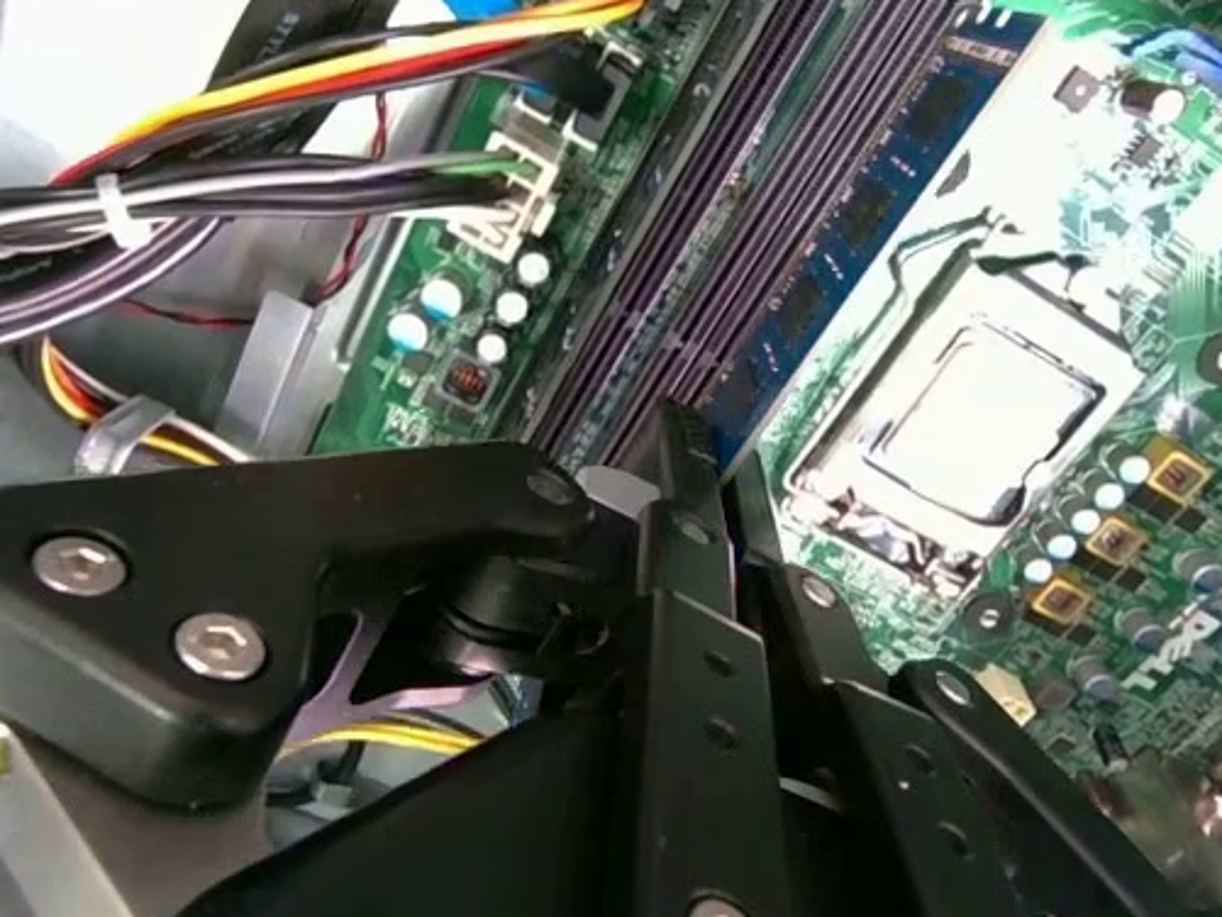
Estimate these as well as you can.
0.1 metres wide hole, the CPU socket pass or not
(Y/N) Y
